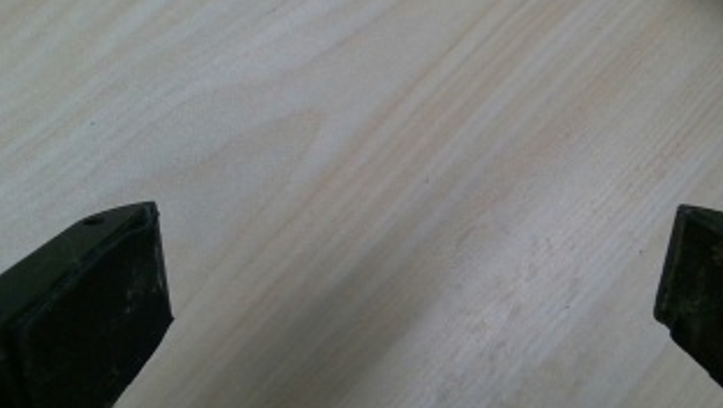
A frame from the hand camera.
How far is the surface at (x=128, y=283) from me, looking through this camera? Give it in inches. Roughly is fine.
Approximately 3 in
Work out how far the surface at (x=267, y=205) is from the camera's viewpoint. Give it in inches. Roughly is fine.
Approximately 6 in
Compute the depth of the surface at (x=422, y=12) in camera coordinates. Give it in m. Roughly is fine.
Approximately 0.17 m
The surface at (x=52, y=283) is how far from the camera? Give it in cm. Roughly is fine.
Approximately 6 cm
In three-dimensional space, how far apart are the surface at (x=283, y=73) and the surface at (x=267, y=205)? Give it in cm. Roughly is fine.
Approximately 4 cm
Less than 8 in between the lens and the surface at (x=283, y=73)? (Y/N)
Y
